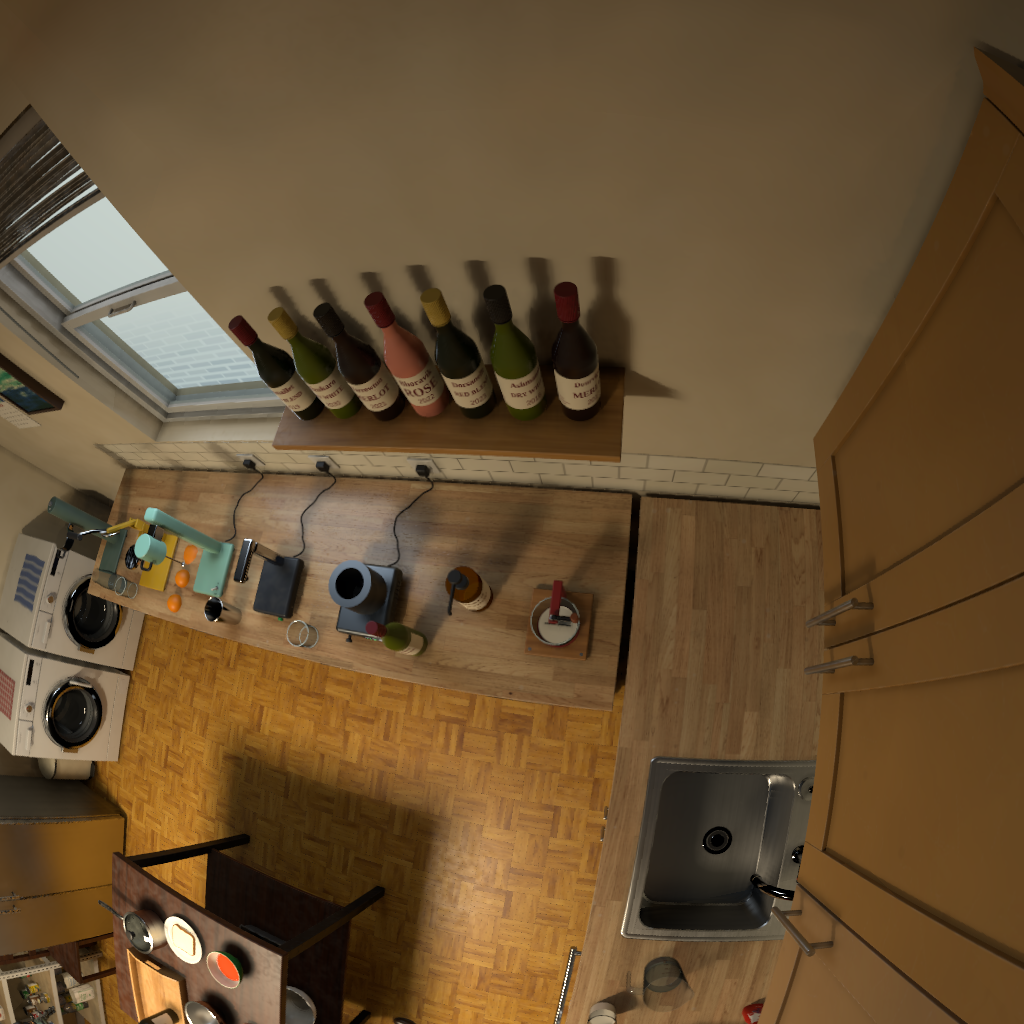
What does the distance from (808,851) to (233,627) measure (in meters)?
1.719

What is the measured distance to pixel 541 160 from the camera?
553 mm

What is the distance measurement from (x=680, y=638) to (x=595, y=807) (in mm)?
1138

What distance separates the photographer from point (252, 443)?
1541 mm

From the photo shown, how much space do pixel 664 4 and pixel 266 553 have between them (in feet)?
5.210

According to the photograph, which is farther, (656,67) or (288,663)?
(288,663)

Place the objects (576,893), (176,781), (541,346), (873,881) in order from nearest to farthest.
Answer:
(873,881) → (541,346) → (576,893) → (176,781)

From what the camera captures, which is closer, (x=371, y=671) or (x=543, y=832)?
(x=371, y=671)

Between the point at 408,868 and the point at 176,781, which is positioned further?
the point at 176,781

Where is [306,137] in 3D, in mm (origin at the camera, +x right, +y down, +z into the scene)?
(-279, -509, 529)

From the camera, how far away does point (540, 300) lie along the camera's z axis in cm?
81.2

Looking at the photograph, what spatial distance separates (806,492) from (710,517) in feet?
0.971

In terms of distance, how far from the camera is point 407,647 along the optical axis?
50.82 inches

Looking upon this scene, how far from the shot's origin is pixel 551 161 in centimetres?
55.2

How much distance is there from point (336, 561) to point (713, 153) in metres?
1.476

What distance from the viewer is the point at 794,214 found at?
1.775 feet

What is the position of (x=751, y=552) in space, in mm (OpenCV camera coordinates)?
(678, 115, 1343)

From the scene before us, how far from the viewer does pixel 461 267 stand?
76.1 cm

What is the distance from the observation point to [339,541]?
1.595 metres

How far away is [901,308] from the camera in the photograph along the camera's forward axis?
0.468m

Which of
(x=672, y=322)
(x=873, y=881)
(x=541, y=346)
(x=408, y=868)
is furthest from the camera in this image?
(x=408, y=868)

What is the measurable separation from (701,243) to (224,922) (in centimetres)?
227.8

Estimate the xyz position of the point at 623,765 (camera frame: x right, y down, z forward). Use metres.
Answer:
(0.290, 0.659, 1.204)
